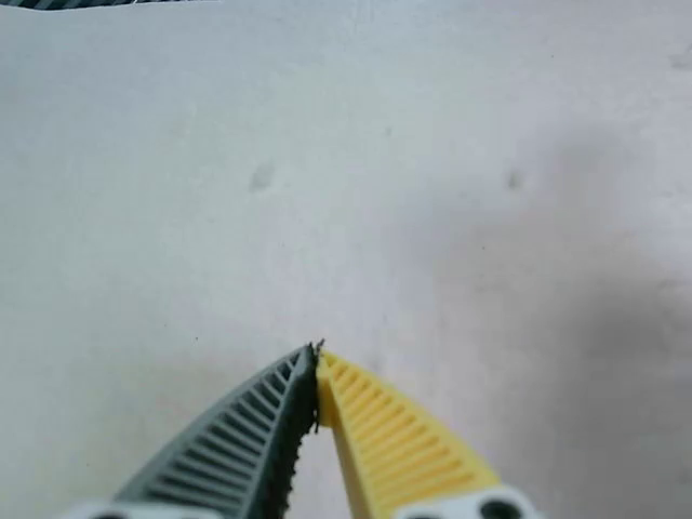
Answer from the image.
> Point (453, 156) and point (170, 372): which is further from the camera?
point (453, 156)
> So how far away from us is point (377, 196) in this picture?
10.6 in
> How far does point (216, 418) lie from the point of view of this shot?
3.9 in
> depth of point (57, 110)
14.2 in
